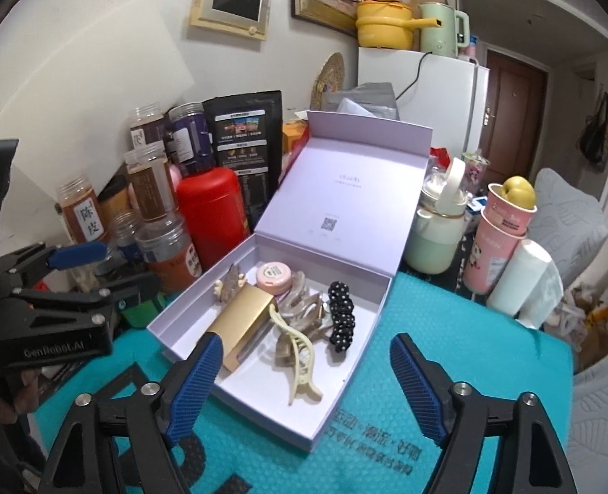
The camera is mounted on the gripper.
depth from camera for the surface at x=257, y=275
About 35 centimeters.
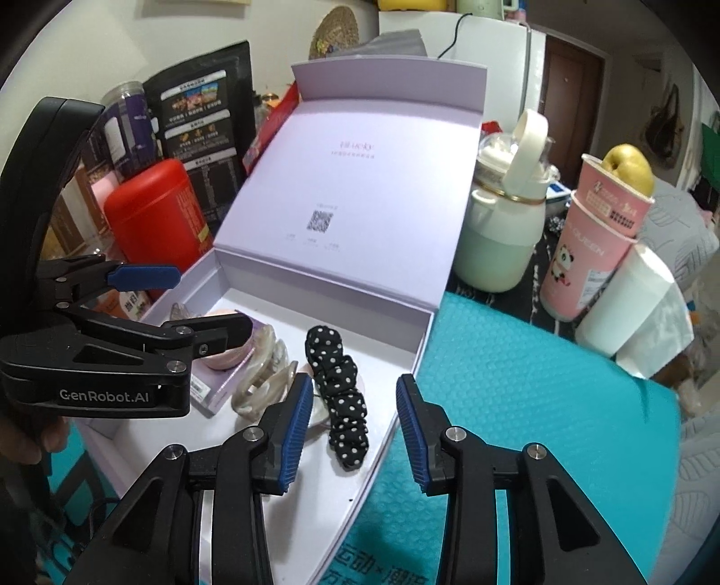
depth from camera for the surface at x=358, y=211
About 22 centimeters.
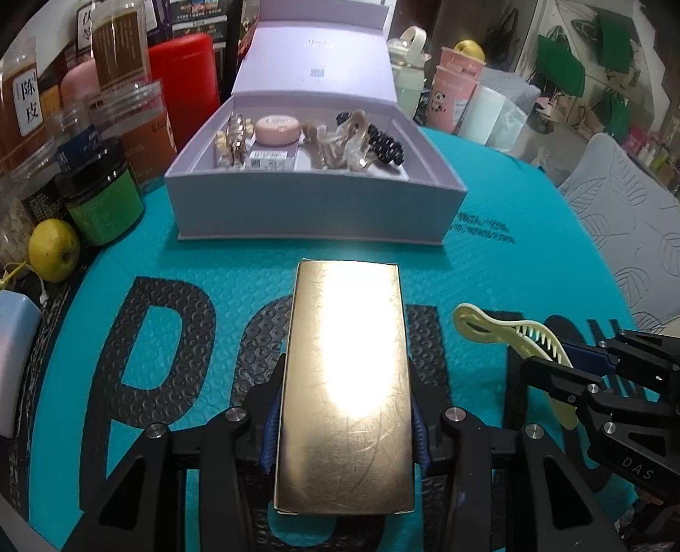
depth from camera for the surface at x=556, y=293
About 22 centimeters.
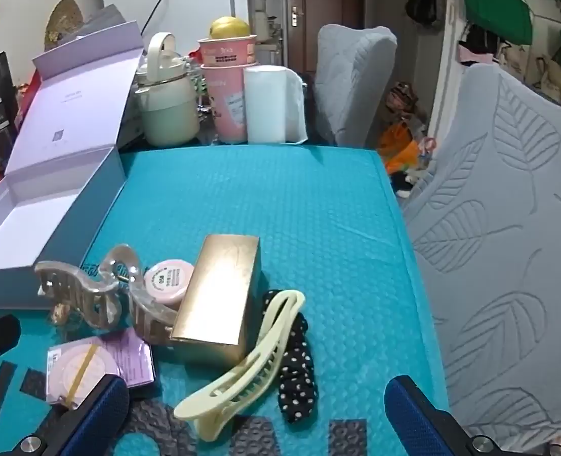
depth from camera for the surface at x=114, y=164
About 36 centimeters.
